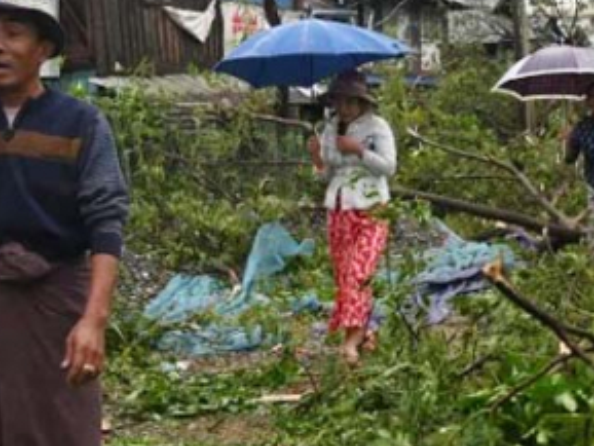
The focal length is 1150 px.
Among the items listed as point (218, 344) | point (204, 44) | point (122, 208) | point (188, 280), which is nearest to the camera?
point (122, 208)

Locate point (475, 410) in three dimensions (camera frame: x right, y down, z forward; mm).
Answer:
(384, 401, 2515)

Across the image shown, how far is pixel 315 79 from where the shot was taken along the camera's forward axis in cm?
782

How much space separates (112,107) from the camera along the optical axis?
1059 cm

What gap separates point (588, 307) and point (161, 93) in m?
8.41

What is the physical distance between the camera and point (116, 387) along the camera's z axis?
6.39 m

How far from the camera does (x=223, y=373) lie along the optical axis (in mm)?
6803

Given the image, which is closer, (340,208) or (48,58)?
(48,58)

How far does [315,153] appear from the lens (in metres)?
6.40

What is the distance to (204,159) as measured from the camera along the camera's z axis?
36.1ft

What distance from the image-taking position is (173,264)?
9724mm

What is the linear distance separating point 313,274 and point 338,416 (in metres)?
3.85

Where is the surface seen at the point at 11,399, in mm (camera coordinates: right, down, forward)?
(-754, 465, 3049)

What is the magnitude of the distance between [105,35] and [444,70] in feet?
18.3

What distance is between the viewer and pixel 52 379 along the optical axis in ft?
10.0

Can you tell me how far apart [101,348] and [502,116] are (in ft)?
48.8

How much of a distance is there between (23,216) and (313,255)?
598cm

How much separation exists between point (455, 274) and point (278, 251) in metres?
1.64

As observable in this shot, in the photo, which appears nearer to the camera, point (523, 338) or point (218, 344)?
point (523, 338)

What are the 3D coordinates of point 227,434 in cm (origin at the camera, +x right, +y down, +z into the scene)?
(-33, 98, 539)

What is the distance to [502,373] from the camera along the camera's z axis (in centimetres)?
273

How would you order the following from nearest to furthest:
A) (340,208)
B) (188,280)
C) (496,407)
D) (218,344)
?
(496,407), (340,208), (218,344), (188,280)

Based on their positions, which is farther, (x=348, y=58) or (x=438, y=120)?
(x=438, y=120)
